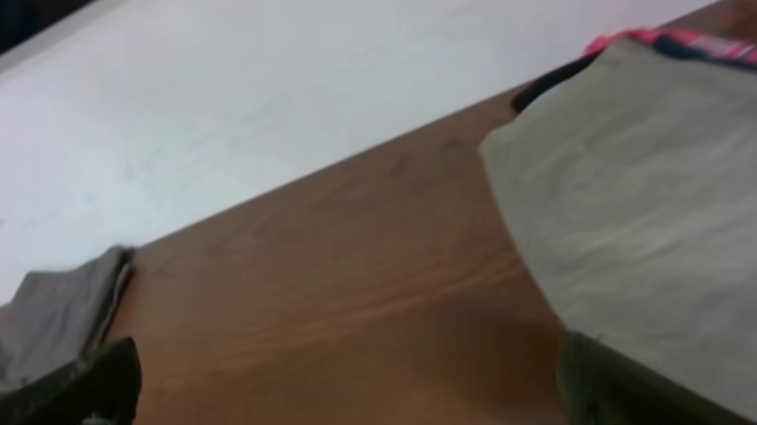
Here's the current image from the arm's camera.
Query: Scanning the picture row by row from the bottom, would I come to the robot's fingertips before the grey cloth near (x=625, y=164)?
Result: Yes.
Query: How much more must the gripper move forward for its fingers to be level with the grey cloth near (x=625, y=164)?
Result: 33.5 centimetres.
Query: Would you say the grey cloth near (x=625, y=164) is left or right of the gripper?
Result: Right.
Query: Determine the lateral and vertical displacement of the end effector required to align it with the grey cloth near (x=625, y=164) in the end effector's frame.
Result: 28.0 centimetres to the right / 5.8 centimetres down.
